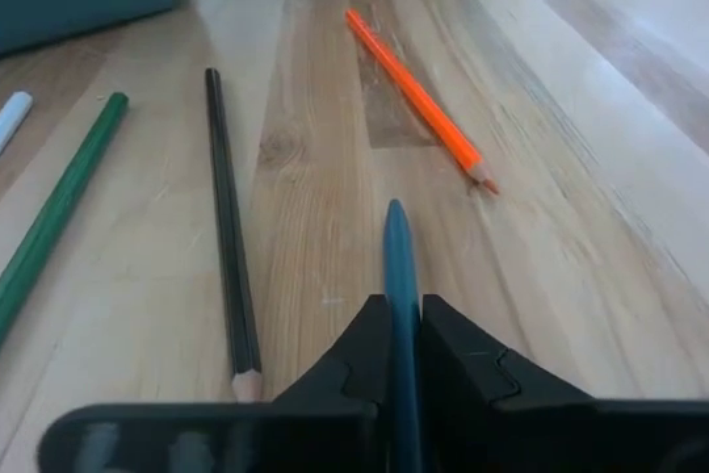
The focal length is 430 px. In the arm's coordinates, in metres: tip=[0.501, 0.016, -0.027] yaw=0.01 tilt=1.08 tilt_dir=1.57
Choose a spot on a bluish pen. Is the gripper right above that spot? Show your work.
Bluish pen: pixel (398, 268)
Going straight down, the gripper lands at: (404, 309)
Error right in the picture ~ -0.002 m
Error up in the picture ~ 0.010 m
Picture right, in the arm's axes = (cos(yaw), sin(yaw)) = (cos(0.01), sin(0.01)) = (1.000, 0.010)
Picture up, in the arm's axes = (-sin(yaw), cos(yaw)) = (-0.010, 1.000)
Move = error right * picture right + error up * picture up = -0.002 * (1.000, 0.010) + 0.010 * (-0.010, 1.000) = (-0.002, 0.010) m
Goal = tip + move = (0.501, 0.016) + (-0.002, 0.010) = (0.499, 0.026) m
Length of the move = sqrt((-0.002)**2 + 0.010**2) = 0.010 m
Lined up (within 0.02 m)? 0.010 < 0.02, so yes
